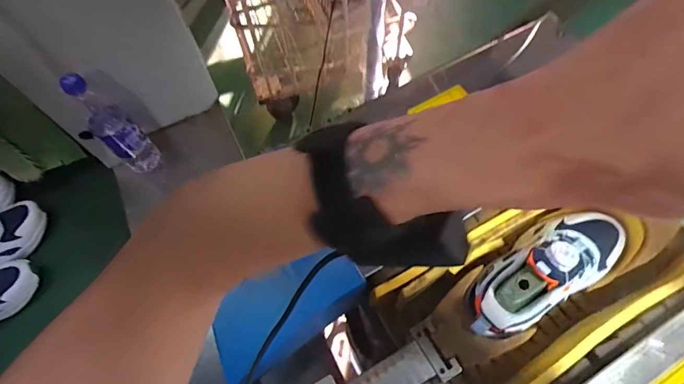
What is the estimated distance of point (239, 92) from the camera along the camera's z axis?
1505 mm

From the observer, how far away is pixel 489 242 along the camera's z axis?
46.3 centimetres

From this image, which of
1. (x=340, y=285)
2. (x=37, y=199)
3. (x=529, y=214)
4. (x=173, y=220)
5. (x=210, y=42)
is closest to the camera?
(x=173, y=220)

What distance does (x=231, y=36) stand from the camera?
1.719 metres

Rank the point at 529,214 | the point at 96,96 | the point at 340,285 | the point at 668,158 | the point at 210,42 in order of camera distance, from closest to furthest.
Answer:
the point at 668,158 → the point at 340,285 → the point at 529,214 → the point at 96,96 → the point at 210,42

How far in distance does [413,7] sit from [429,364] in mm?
1824

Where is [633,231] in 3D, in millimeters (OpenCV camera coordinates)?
(339, 46, 468)

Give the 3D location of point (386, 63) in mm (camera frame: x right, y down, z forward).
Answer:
(158, -461, 1441)

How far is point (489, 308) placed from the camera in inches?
15.87

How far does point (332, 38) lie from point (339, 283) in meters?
1.082

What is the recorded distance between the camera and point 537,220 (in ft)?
1.705

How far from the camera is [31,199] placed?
71.9cm

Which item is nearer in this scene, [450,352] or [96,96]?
[450,352]

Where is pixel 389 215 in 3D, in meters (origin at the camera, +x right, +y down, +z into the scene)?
(0.022, 0.011, 0.189)

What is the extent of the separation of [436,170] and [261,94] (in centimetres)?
126.1

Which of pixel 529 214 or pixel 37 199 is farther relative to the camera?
pixel 37 199

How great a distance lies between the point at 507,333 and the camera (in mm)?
429

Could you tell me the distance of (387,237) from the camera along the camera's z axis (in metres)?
0.201

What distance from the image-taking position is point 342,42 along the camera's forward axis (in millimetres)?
1315

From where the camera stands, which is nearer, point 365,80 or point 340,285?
point 340,285

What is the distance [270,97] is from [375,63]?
388mm

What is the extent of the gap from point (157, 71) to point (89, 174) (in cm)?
24.0

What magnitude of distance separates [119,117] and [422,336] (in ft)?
1.890
